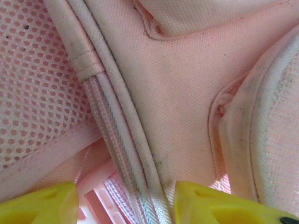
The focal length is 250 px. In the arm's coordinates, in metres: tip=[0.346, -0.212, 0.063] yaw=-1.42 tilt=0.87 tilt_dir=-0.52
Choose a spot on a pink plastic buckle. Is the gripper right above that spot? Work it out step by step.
Pink plastic buckle: at (102, 216)
Going straight down, the gripper lands at: (125, 194)
Error right in the picture ≈ -0.003 m
Error up in the picture ≈ -0.009 m
Picture right, in the arm's axes = (cos(yaw), sin(yaw)) = (cos(-1.42), sin(-1.42)) = (0.150, -0.989)
Picture up, in the arm's axes = (-sin(yaw), cos(yaw)) = (0.989, 0.150)
Move = error right × picture right + error up × picture up = -0.003 × (0.150, -0.989) + (-0.009) × (0.989, 0.150) = (-0.009, 0.002) m
Target = tip + move = (0.346, -0.212) + (-0.009, 0.002) = (0.337, -0.210) m
Distance to move = √((-0.009)² + 0.002²) = 0.009 m
Lined up (within 0.02 m)? 0.009 < 0.02, so yes
